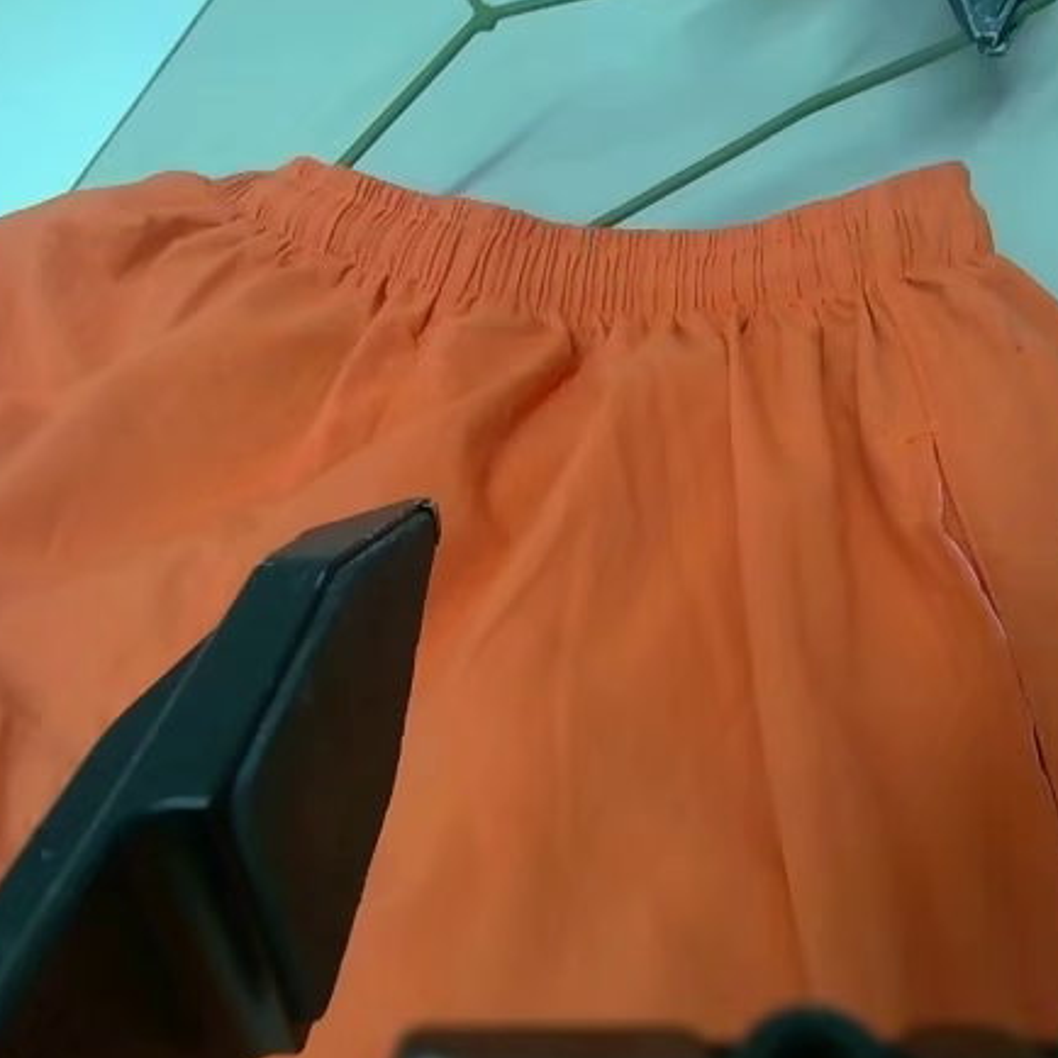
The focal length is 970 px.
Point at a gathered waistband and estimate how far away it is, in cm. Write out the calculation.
Location: (457, 249)
Endpoints: (286, 238), (988, 244)
Span in the image = √((988 - 286)² + (244 - 238)²) = 702 px
Physical span ≈ 19.3 cm
Distance = focal length · physical span / span in the image = 970 · 19.3 / 702 = 26.7 cm
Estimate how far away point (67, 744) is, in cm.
20.7
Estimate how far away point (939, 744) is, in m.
0.18
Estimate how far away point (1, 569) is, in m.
0.23
